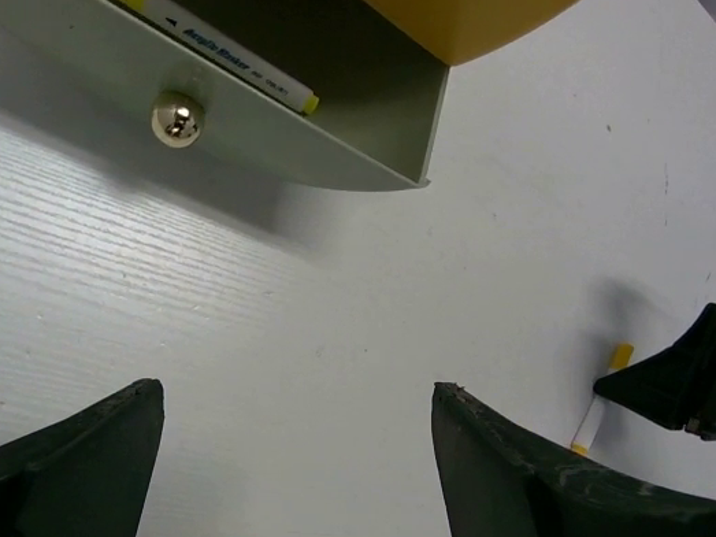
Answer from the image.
1. How wide does the small shiny knob measure? (in cm) Round it.
2 cm, roughly.
2. Guess how far the small shiny knob is from the lens. (in cm) Round it.
It's roughly 22 cm from the lens.
